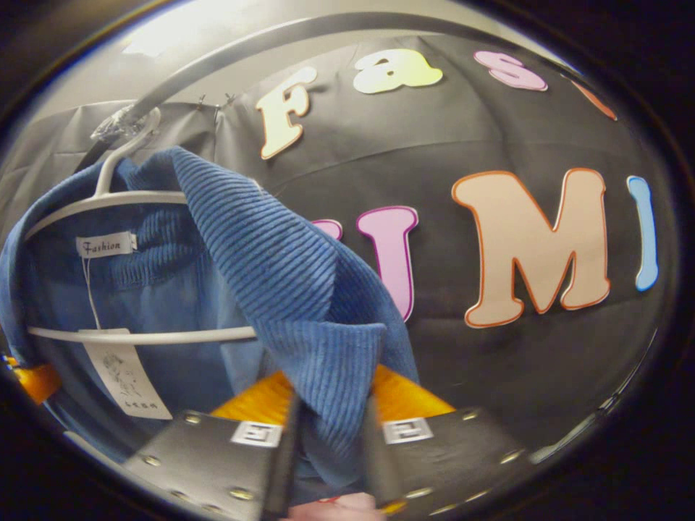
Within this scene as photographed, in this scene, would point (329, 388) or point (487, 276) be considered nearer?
point (329, 388)

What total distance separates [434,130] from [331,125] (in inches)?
10.06

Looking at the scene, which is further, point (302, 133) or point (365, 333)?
point (302, 133)

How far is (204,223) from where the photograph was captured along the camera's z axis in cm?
9.1

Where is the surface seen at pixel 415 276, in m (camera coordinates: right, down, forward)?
(0.124, 0.032, 0.409)

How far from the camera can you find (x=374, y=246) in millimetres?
439

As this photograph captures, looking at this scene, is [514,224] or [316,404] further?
[514,224]

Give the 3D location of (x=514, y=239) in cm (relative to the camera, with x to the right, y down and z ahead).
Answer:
(28.3, -4.2, 31.6)

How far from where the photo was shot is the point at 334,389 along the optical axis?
92mm

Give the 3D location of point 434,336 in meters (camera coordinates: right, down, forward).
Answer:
(0.165, 0.160, 0.395)

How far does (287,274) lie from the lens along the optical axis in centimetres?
10.1

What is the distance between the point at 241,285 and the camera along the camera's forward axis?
94 millimetres

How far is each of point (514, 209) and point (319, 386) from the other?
15.87 inches

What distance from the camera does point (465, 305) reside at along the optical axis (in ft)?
1.210

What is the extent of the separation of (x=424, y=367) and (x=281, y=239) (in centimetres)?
43.0

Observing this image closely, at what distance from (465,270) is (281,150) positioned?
1.864ft

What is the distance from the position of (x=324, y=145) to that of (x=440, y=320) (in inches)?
19.75

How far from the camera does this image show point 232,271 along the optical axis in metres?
0.094

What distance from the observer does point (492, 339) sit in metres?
0.348

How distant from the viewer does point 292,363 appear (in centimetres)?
9.8

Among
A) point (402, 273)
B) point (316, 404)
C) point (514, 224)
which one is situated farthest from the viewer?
point (402, 273)

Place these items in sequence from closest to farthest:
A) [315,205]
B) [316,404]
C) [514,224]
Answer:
[316,404] < [514,224] < [315,205]

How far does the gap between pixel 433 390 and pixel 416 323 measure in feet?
0.586
